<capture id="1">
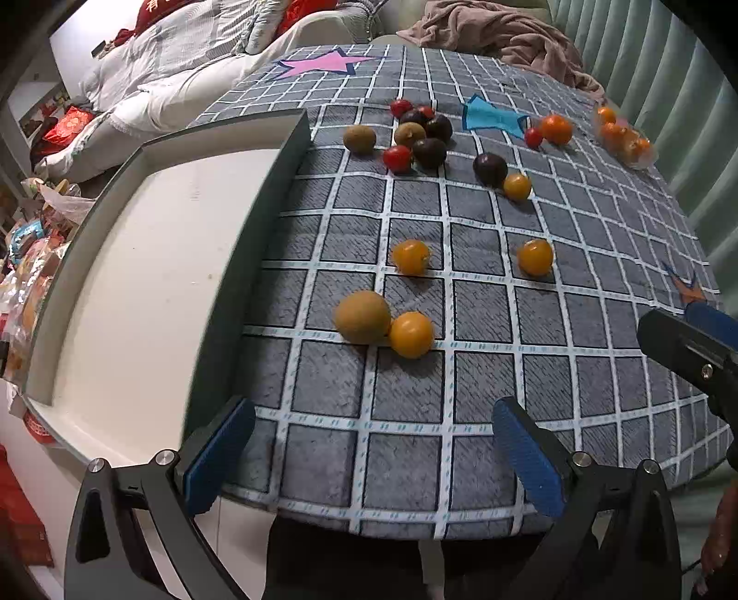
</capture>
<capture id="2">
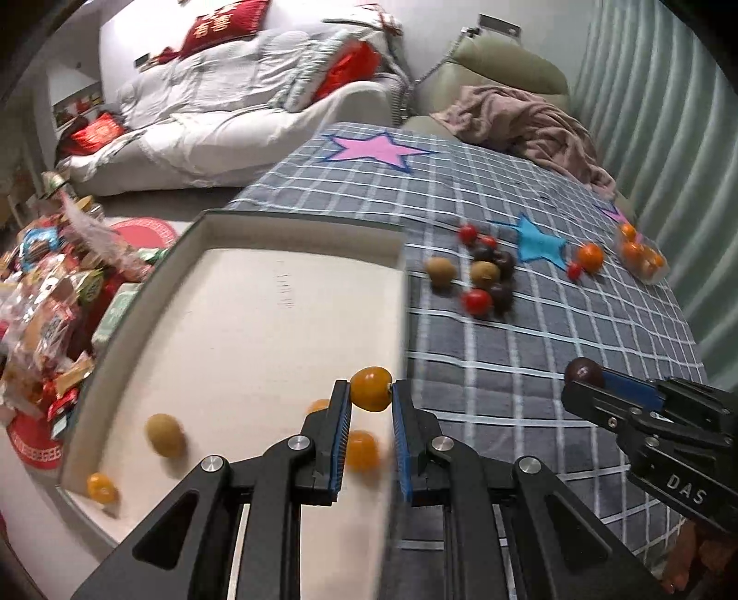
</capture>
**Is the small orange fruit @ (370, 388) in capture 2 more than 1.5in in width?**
No

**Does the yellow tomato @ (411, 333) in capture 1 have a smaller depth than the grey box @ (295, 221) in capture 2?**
Yes

